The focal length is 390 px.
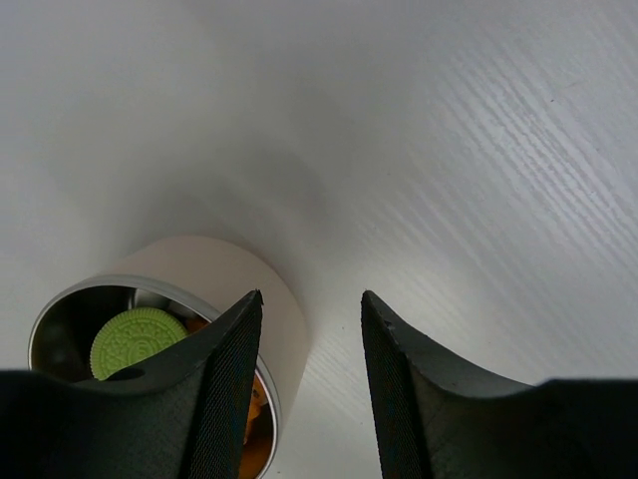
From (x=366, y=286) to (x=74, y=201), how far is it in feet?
0.543

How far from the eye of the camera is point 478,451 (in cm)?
5.1

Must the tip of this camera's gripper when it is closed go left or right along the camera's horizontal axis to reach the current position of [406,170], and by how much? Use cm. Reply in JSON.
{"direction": "right", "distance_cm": 4.2}

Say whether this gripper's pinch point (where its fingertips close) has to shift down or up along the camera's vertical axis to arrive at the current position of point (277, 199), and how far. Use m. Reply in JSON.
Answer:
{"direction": "up", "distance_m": 0.041}

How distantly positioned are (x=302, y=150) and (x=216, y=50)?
0.057 m

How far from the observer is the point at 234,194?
192 mm

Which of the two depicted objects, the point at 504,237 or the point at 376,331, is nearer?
the point at 376,331

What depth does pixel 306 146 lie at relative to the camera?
0.177 metres

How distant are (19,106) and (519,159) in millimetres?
244

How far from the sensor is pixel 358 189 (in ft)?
0.587

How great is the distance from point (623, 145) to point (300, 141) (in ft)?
0.429

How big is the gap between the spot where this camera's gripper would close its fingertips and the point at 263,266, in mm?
56

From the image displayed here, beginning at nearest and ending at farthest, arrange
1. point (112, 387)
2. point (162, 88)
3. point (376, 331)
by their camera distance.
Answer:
point (112, 387) → point (376, 331) → point (162, 88)

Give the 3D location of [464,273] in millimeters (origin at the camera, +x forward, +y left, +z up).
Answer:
(183, -68, -15)

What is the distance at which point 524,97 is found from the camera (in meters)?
0.153

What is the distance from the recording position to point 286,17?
16.0cm

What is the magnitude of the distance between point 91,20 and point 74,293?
12.4cm

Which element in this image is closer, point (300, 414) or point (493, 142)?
point (493, 142)

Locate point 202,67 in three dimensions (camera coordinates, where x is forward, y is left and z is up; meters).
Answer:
(0.174, 0.052, 0.079)

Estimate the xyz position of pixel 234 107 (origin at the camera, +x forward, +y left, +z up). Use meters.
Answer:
(0.178, 0.038, 0.062)

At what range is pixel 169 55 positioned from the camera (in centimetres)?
17.5

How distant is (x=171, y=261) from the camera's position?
0.543 feet

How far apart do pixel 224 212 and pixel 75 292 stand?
0.244 ft

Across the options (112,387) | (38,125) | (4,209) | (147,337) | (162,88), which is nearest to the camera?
(112,387)

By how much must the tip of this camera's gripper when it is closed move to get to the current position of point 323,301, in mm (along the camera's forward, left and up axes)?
(54, -6, -10)

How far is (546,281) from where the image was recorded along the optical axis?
0.577 ft

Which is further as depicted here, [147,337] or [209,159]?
[209,159]
